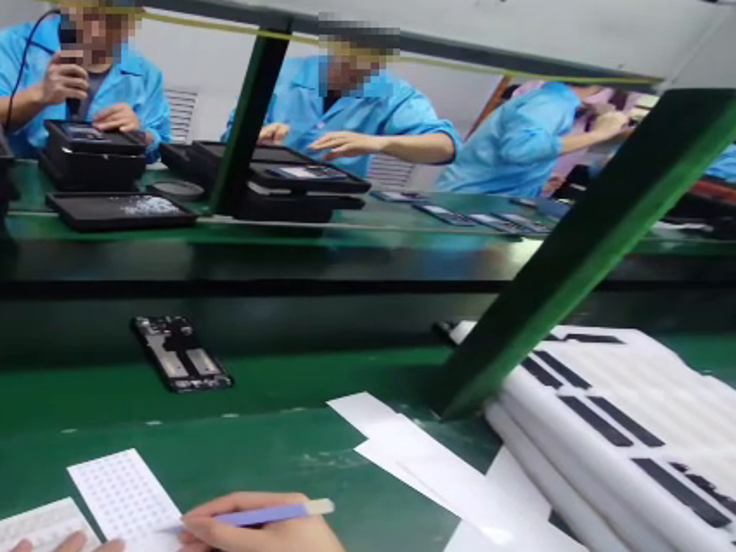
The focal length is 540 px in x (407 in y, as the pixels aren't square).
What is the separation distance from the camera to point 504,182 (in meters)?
2.164

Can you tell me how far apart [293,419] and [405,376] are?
0.190 meters

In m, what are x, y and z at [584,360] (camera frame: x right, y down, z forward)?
(0.218, 0.125, 0.686)

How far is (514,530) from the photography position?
19.53 inches

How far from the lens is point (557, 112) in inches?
83.12

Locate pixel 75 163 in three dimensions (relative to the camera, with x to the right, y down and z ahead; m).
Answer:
(-0.531, -0.291, 0.955)

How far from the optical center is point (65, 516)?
326 millimetres

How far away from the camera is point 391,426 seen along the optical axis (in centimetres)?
57.7

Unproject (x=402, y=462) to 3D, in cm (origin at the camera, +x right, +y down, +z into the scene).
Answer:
(3.4, 23.2, 53.0)

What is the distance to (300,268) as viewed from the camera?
1.346 m

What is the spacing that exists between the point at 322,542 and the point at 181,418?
211 millimetres

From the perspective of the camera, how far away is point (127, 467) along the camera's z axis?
38.9 centimetres

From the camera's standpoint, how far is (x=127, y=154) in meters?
0.995

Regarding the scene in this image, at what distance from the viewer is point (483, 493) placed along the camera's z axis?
1.742 ft
